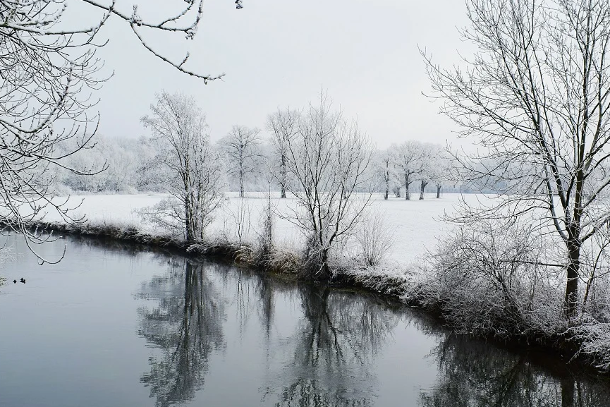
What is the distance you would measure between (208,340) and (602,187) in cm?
879

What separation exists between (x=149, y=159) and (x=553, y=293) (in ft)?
105

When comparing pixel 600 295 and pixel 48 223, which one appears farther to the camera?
pixel 48 223

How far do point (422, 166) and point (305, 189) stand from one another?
51.0 m

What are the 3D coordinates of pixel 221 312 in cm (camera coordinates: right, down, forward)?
(-215, 290, 1586)

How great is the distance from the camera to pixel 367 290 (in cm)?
1850

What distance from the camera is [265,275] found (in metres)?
21.9

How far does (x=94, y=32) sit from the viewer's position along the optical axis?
3.83 m

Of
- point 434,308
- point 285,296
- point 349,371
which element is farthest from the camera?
point 285,296

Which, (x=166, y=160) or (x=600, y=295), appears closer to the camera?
(x=600, y=295)

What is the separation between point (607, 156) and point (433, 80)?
3786 millimetres

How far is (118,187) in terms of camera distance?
2703 inches

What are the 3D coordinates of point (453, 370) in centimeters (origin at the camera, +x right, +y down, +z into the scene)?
(283, 318, 1082)

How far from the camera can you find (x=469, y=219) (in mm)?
11860

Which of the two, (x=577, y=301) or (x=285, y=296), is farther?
(x=285, y=296)

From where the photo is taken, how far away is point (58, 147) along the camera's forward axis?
7562 mm

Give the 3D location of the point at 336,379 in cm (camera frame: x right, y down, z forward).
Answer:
(57, 313, 1035)

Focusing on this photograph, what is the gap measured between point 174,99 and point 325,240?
557 inches

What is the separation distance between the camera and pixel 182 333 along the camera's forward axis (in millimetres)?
13760

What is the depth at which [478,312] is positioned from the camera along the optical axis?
12.8 m

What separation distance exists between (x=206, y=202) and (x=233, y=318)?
13479mm

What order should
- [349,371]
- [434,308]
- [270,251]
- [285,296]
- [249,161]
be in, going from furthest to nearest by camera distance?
[249,161] → [270,251] → [285,296] → [434,308] → [349,371]

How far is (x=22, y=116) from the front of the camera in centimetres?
676
